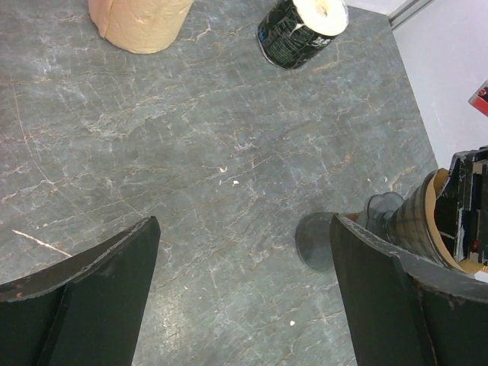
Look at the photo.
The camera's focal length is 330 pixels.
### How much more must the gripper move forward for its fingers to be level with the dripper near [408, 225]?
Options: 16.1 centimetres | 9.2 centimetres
9.2 centimetres

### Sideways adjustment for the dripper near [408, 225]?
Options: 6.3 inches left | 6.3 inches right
6.3 inches right

